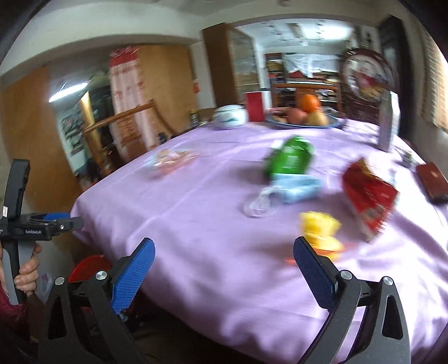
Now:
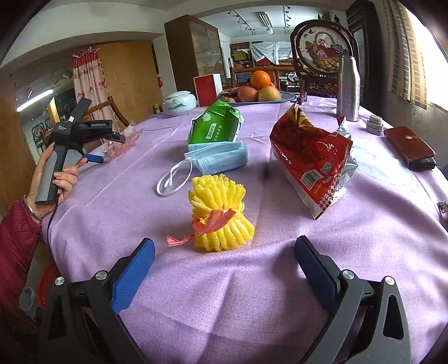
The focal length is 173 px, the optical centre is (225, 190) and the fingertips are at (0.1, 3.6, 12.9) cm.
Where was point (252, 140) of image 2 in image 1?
[315, 171]
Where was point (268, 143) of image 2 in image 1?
[330, 176]
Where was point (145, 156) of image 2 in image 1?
[217, 173]
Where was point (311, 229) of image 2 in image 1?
[366, 250]
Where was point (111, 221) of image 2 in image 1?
[208, 238]
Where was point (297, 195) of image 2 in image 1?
[356, 223]
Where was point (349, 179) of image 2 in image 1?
[391, 214]
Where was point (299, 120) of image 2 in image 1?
[363, 167]
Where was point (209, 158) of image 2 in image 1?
[294, 189]
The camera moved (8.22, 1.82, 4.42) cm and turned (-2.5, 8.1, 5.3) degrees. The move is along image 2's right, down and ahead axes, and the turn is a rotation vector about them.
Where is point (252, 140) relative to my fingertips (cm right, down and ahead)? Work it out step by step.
Same point in image 1: (315, 171)
Lens distortion: too large to triangulate
Estimated depth ≈ 29.1 cm
Right of the camera ≈ 4.6 cm
Down from the camera ≈ -8.7 cm
From the fingertips = (right, down, depth) - fingertips = (4.6, -8.7, 29.1) - (0.1, 3.6, 12.9) = (4.5, -12.3, 16.2) cm
Is that point where the fingertips would close? no
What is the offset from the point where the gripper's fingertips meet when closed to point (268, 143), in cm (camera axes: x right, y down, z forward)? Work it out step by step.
Same point in image 1: (330, 176)
Lens distortion: too large to triangulate
Estimated depth ≈ 27.6 cm
Right of the camera ≈ 7.1 cm
Down from the camera ≈ -7.9 cm
From the fingertips = (right, down, depth) - fingertips = (7.1, -7.9, 27.6) - (0.1, 3.6, 12.9) = (7.0, -11.5, 14.7) cm
Is that point where the fingertips would close? no
